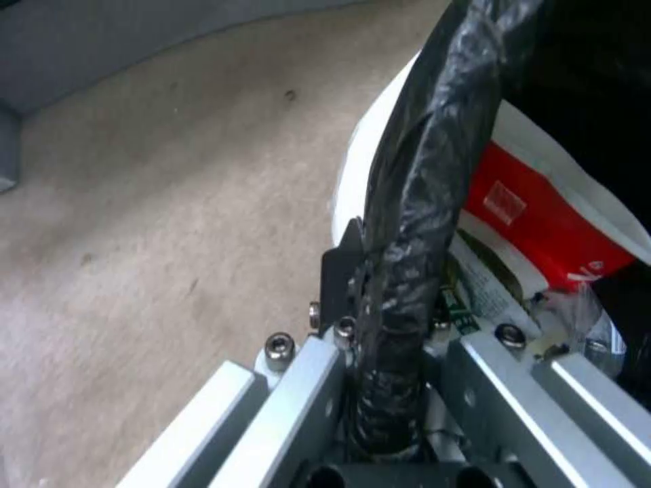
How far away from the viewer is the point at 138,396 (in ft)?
1.390

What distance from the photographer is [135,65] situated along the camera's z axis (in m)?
0.593

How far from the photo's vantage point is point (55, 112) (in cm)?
58.3

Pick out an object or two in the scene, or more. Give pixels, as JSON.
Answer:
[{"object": "bin", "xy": [360, 169]}, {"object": "printed wrapper", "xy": [482, 284]}]

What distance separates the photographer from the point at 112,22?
0.535 meters

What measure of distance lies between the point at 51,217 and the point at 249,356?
37.7 cm

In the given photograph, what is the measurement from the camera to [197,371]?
0.424 meters

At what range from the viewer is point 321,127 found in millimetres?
502

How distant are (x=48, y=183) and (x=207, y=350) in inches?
14.55

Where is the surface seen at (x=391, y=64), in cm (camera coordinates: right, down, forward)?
(10.5, -21.3, 51.0)

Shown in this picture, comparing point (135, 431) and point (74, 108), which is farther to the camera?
point (74, 108)

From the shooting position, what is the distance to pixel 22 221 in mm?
522

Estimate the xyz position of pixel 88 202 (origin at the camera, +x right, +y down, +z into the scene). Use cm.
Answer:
(-37.4, -5.4, 51.9)

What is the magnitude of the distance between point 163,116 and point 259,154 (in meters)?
0.186

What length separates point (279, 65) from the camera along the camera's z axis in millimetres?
551

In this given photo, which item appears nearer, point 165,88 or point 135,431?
point 135,431

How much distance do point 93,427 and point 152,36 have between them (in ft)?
1.552
